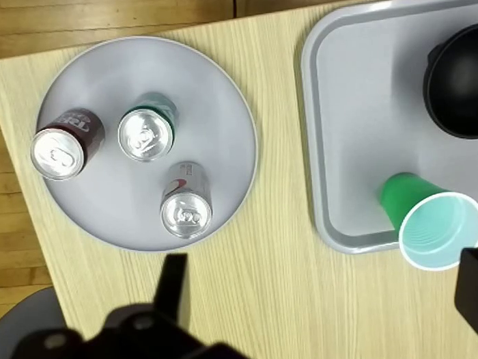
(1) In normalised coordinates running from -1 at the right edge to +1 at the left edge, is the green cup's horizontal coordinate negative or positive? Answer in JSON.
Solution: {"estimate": "negative"}
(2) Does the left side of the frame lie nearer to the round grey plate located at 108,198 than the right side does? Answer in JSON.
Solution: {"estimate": "yes"}
